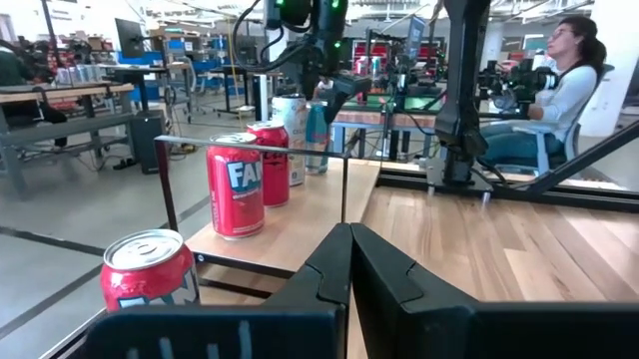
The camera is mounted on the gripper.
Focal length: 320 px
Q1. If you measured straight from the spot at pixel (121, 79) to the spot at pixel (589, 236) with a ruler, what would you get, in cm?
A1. It's about 438.6 cm.

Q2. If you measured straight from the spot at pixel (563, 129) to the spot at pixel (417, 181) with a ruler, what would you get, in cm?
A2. It's about 156.9 cm.

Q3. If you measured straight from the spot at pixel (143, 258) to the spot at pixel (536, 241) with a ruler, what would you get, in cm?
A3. It's about 53.7 cm.

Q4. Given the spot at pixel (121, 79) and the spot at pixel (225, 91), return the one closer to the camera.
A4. It looks like the spot at pixel (121, 79) is nearer.

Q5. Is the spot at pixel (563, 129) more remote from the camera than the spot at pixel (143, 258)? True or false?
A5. True.

